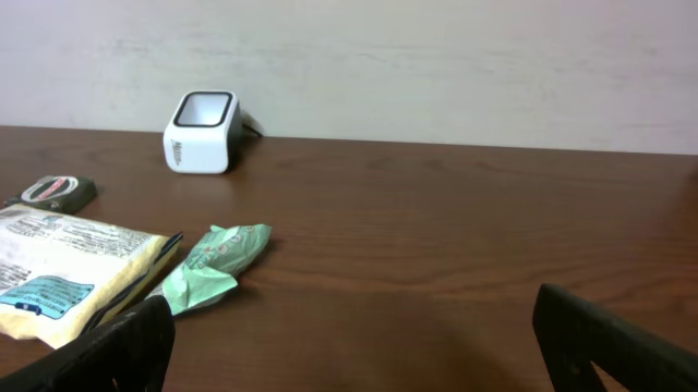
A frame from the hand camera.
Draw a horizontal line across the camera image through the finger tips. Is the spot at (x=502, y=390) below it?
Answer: Yes.
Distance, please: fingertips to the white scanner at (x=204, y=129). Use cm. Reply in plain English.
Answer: From the fingertips, the distance to the white scanner at (x=204, y=129) comes to 43.5 cm.
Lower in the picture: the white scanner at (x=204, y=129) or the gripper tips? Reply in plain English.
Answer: The gripper tips are lower in the picture.
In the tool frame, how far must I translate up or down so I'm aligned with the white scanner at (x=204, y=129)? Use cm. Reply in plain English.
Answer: In the gripper's frame, the vertical correction needed to align with the white scanner at (x=204, y=129) is 4.4 cm down.
